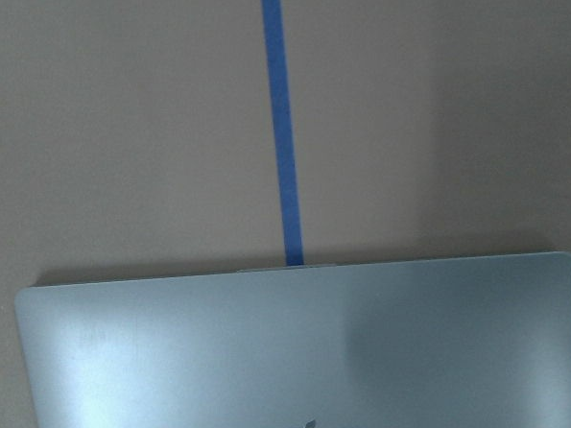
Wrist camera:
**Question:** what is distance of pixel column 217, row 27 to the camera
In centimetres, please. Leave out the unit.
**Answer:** 23.9

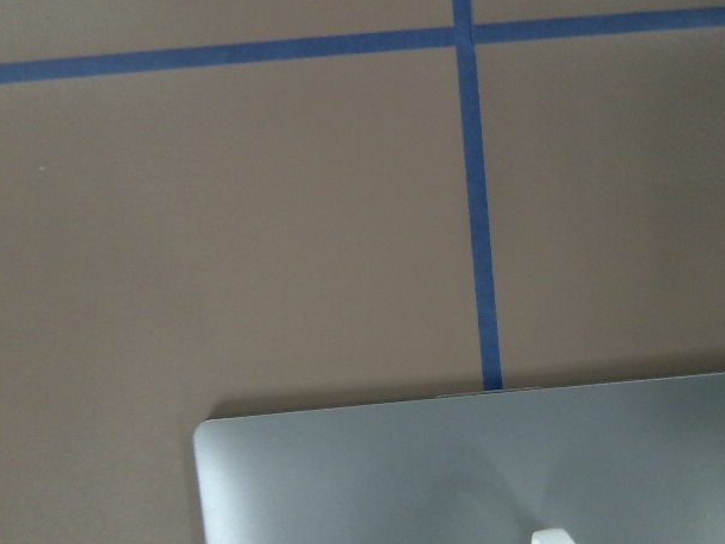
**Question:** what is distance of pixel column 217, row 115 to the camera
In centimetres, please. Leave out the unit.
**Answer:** 28.8

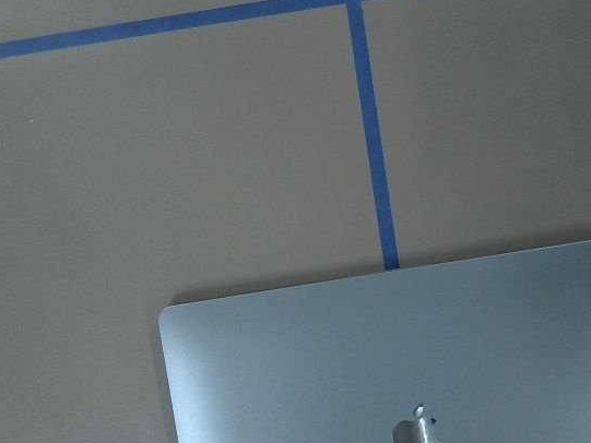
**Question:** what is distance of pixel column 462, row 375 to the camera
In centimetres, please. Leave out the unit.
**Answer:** 33.1

